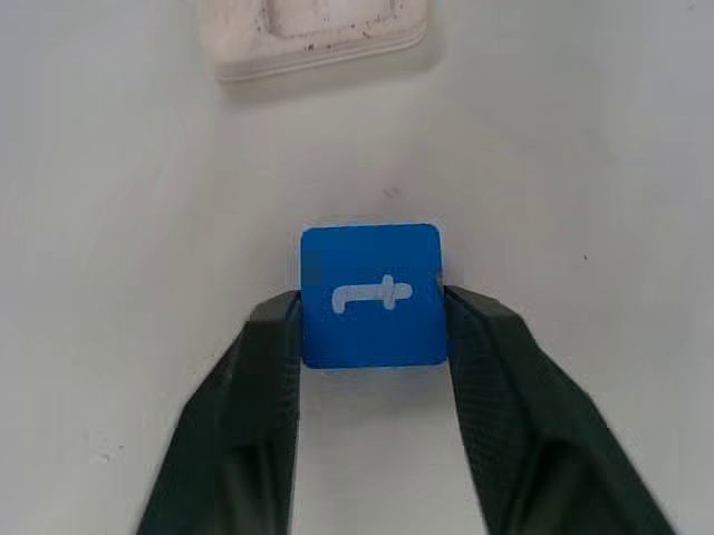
Input: Find the small blue square block. Give the pixel, then the depth in millimeters.
Output: (373, 295), 97 mm
